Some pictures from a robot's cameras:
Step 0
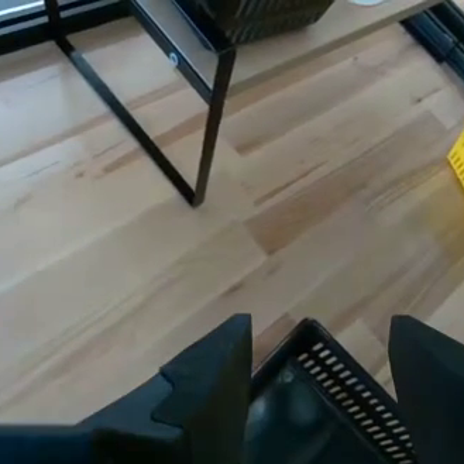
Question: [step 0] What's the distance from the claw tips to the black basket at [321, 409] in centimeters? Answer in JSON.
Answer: {"answer_cm": 26.2}

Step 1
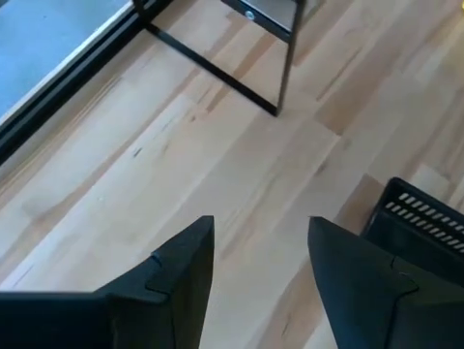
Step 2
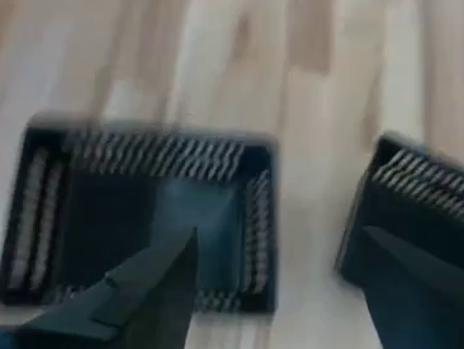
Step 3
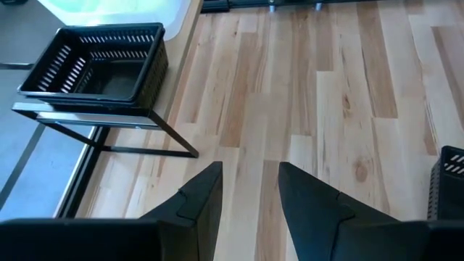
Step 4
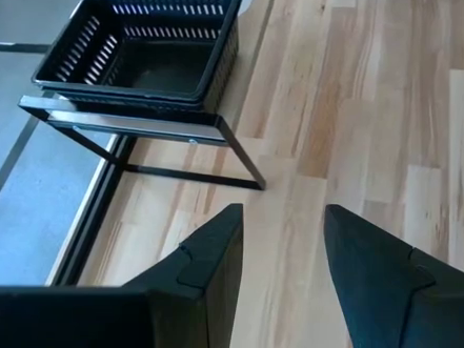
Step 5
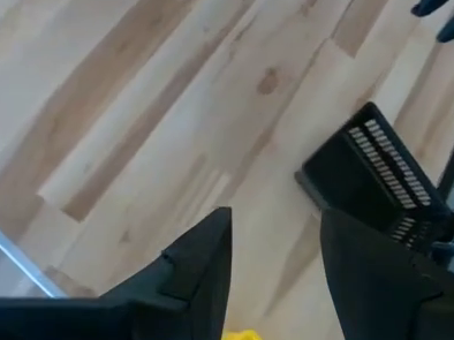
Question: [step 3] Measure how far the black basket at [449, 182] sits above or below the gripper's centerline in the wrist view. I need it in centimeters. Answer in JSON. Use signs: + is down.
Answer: {"down_cm": 12.7}

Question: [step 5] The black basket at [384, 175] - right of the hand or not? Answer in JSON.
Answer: {"answer": true}

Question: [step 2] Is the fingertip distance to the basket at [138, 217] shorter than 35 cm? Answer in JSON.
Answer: {"answer": true}

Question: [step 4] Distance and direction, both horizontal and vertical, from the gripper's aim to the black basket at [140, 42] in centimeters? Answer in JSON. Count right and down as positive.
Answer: {"right_cm": -13.3, "down_cm": -5.2}

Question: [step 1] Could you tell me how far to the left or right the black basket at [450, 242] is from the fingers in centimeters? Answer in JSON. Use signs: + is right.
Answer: {"right_cm": 19.8}

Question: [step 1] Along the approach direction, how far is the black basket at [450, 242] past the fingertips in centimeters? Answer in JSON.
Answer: {"answer_cm": 17.0}

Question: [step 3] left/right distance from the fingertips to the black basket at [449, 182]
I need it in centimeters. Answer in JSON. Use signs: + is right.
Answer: {"right_cm": 30.2}

